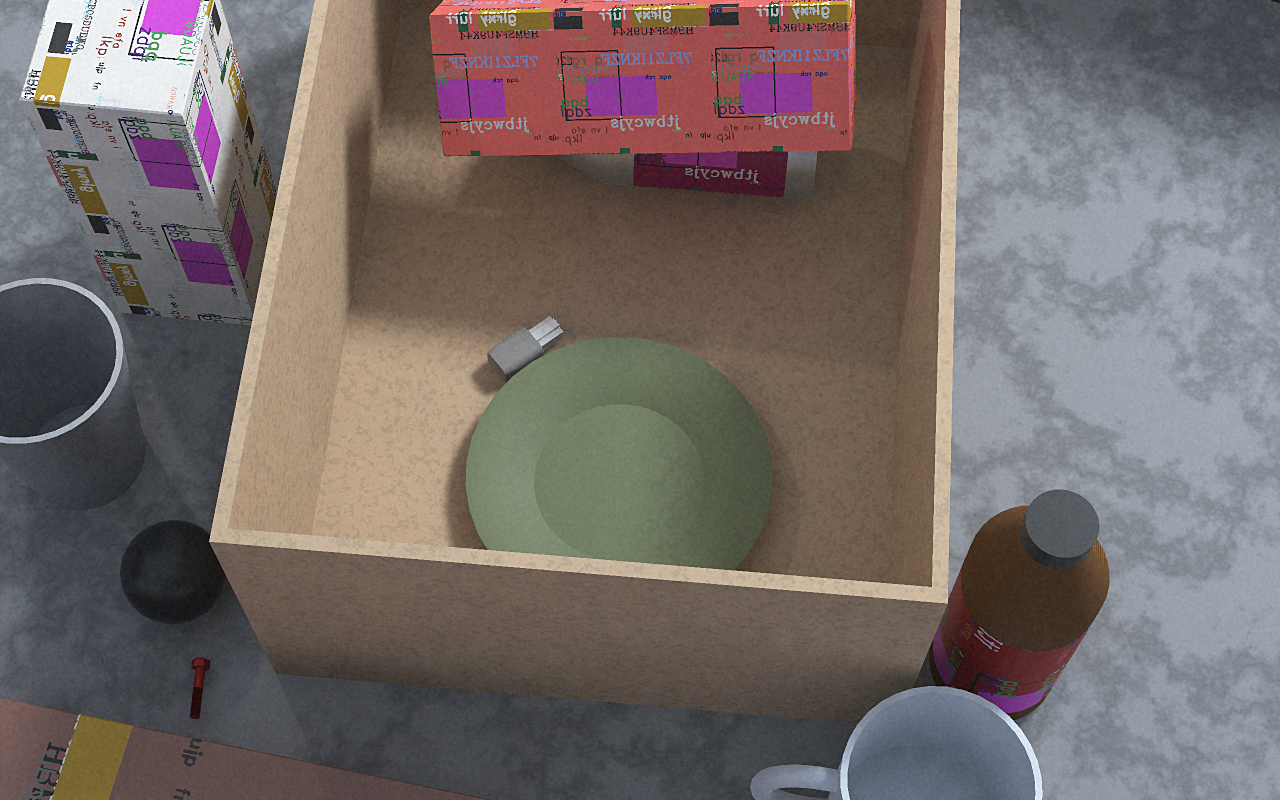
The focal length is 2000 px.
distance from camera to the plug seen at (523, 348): 1025 mm
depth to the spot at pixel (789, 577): 808 mm
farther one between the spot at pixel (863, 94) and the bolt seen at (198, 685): The spot at pixel (863, 94)
